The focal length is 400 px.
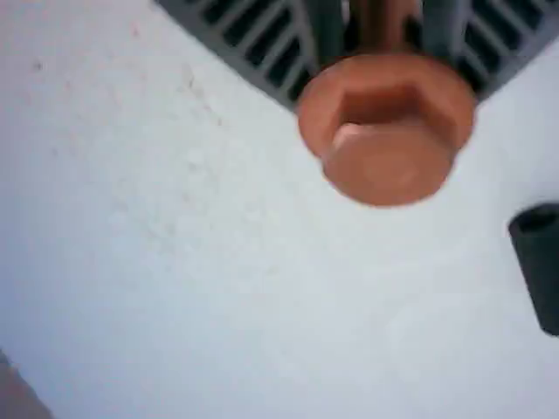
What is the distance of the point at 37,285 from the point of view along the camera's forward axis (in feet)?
0.601

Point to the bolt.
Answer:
(386, 127)
